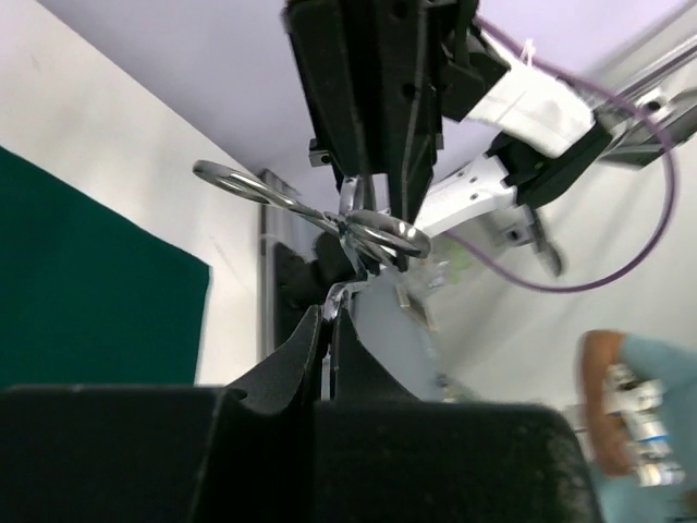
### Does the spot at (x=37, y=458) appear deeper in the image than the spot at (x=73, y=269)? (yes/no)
no

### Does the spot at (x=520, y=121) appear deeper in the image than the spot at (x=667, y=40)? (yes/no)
no

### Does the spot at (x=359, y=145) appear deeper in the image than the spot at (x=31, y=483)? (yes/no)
yes

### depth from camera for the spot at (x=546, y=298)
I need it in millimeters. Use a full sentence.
The spot at (x=546, y=298) sits 1365 mm from the camera.

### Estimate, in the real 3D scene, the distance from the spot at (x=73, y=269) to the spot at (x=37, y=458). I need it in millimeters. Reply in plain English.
Straight-line distance, the spot at (x=73, y=269) to the spot at (x=37, y=458): 403 mm.

